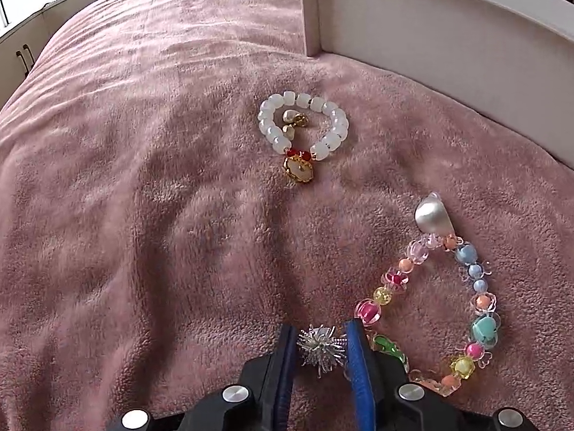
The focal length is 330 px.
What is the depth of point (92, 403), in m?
0.102
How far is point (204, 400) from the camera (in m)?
0.074
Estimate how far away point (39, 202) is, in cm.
15.4
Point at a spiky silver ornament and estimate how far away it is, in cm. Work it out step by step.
Position in the image: (319, 347)
Edges: (317, 327), (330, 371)
Size in pixels = √((330 - 317)² + (371 - 327)²) = 46 px
True size ≈ 1.8 cm
Distance = focal length · true size / size in pixels = 330 · 1.8 / 46 = 12.9 cm
